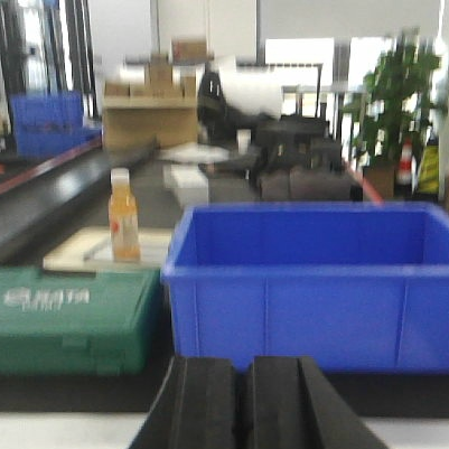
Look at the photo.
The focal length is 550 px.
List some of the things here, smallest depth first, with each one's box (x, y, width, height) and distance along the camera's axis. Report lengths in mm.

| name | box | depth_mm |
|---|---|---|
| orange bottle | [109, 168, 31, 93] | 1227 |
| cardboard box | [130, 84, 23, 13] | 2667 |
| cardboard box | [103, 99, 95, 51] | 2688 |

